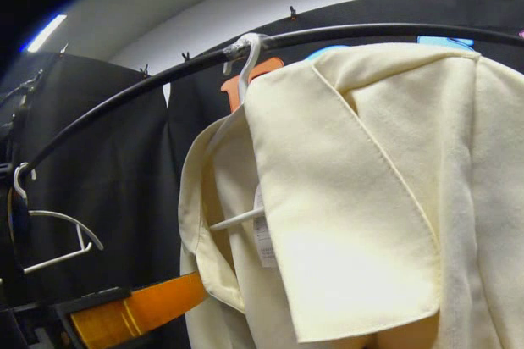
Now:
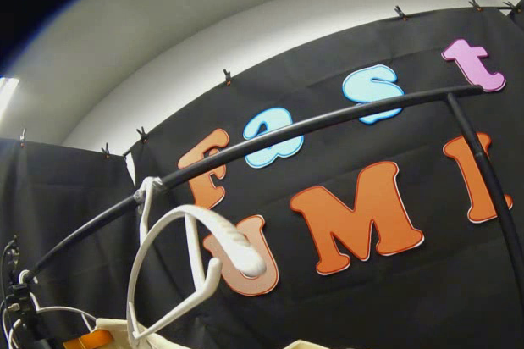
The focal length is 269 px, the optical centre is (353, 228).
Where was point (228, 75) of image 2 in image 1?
[294, 12]
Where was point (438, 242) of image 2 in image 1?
hidden
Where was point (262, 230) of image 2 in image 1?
hidden
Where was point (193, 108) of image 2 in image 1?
hidden
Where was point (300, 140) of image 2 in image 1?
hidden
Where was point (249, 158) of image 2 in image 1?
hidden
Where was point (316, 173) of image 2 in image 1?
hidden
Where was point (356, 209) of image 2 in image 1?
hidden
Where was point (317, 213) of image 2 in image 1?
hidden
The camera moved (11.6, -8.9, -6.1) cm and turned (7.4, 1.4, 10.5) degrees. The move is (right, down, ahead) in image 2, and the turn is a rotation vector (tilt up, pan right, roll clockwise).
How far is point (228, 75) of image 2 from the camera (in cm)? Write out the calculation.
Match in image 1: (294, 12)
Lens distortion: too large to triangulate
Depth ~ 97.3 cm
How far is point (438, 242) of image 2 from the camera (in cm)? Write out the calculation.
Match in image 1: hidden, so can't triangulate
Depth ~ 75.6 cm
